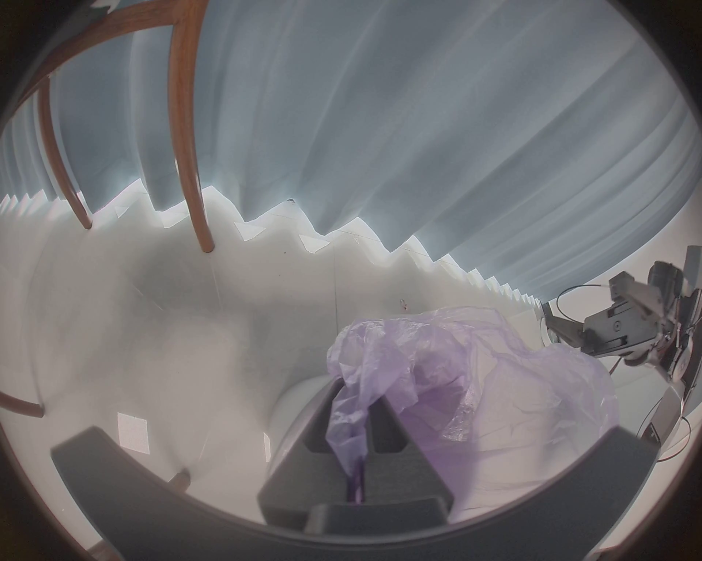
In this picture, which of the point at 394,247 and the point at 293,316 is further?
the point at 394,247

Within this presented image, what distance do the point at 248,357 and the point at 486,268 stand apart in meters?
0.94

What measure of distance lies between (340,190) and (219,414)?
0.47 metres

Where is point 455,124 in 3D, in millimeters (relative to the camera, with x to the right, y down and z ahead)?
(205, -307, 276)

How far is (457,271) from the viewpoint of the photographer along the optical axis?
0.76 metres

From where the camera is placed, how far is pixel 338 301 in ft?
1.42

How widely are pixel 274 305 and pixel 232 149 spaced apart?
12.29 inches

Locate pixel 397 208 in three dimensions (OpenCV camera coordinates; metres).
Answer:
(0.119, -0.187, 0.461)

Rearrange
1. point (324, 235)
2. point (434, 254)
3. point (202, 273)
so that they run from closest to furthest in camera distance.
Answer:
point (202, 273) → point (324, 235) → point (434, 254)

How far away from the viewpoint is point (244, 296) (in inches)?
13.43

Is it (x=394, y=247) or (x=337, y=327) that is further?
(x=394, y=247)

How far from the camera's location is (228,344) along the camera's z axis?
292 millimetres

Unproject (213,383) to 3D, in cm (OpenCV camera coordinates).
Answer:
(-23.3, 17.5, 25.3)

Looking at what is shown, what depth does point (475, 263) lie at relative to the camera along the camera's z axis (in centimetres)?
70.7

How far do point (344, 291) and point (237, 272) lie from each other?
0.24 metres

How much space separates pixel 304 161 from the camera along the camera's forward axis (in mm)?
359

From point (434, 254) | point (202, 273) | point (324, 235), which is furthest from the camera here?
point (434, 254)

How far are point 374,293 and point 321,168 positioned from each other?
1.072 ft

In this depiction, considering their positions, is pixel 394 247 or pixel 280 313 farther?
pixel 394 247

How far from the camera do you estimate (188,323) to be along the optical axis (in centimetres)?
27.1

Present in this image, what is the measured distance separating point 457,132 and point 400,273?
408 millimetres

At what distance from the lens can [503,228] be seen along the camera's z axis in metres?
0.53

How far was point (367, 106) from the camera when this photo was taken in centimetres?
23.8
